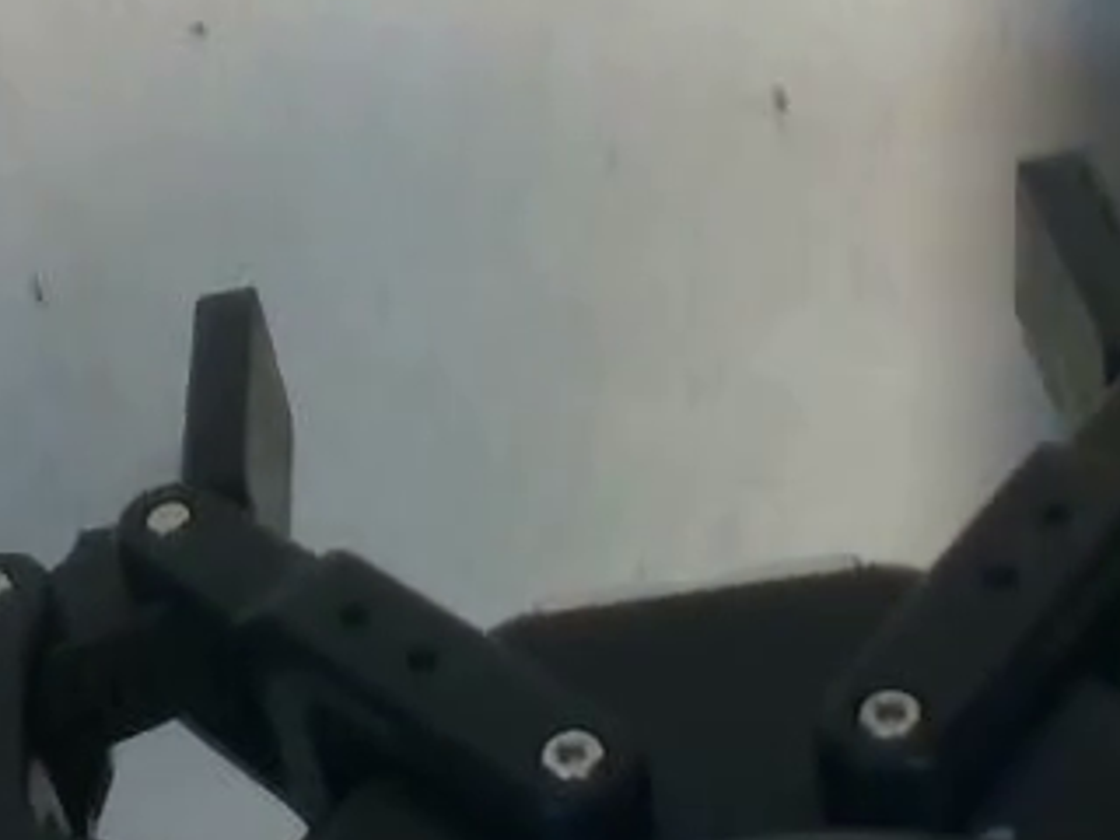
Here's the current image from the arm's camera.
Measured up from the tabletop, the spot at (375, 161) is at 0.0 cm.
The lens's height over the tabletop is 32.1 cm.
